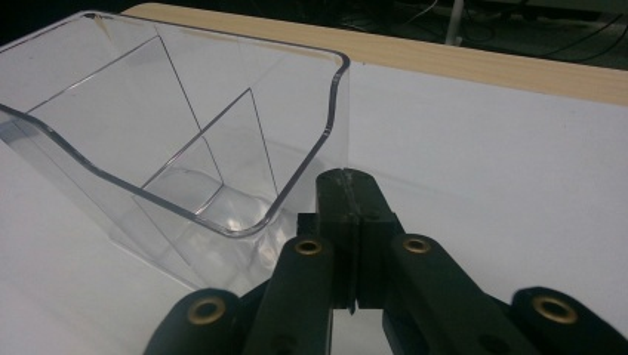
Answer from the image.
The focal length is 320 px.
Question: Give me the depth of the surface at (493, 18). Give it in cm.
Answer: Roughly 163.6 centimetres.

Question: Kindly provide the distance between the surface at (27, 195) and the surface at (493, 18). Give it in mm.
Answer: roughly 1989 millimetres

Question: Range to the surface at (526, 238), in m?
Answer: Depth: 0.161 metres.

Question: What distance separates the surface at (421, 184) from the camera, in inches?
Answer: 7.5 inches from the camera.

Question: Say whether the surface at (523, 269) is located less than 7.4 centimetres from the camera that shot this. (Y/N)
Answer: N

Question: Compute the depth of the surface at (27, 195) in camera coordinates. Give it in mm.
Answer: The camera is 210 millimetres from the surface at (27, 195).

